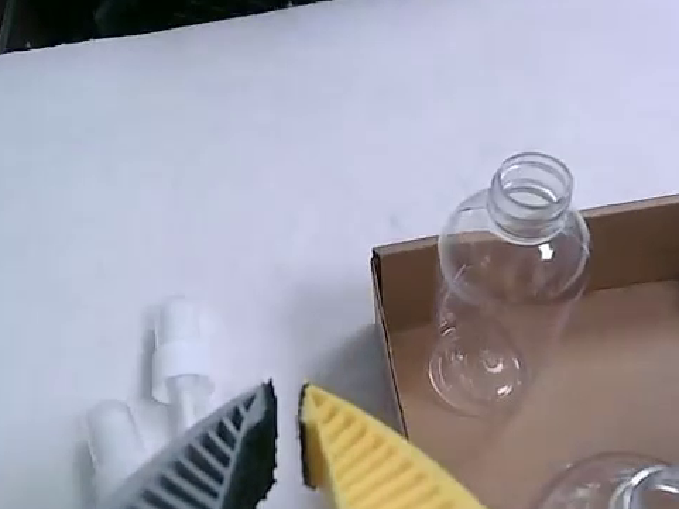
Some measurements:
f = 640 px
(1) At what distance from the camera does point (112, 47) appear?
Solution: Roughly 37.5 centimeters from the viewpoint.
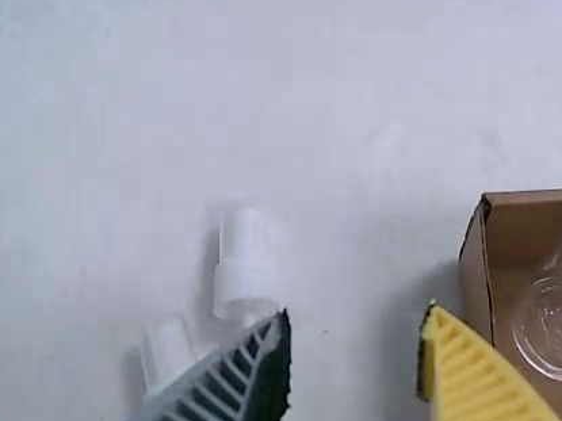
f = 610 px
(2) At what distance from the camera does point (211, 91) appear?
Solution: Roughly 26.3 centimeters from the viewpoint.
